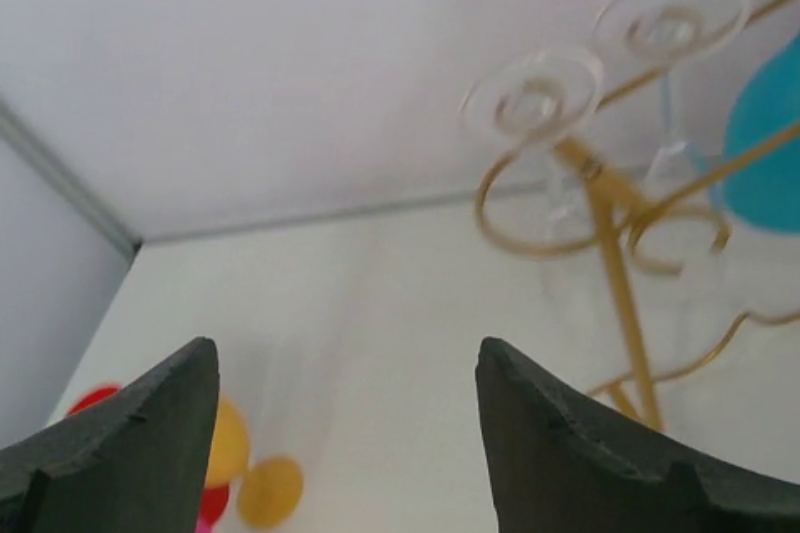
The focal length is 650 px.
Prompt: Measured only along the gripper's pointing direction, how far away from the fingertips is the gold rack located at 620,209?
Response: It's 11.9 centimeters.

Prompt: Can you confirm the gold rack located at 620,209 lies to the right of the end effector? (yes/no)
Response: yes

